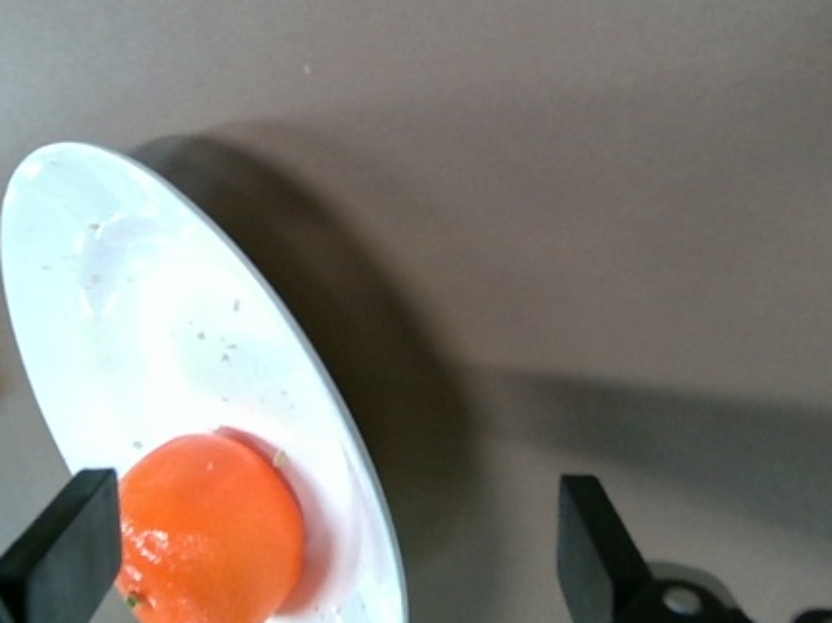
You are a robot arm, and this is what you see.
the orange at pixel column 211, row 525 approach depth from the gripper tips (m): 0.074
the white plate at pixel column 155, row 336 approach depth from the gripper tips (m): 0.130
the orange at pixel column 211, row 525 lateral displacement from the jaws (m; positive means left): 0.048
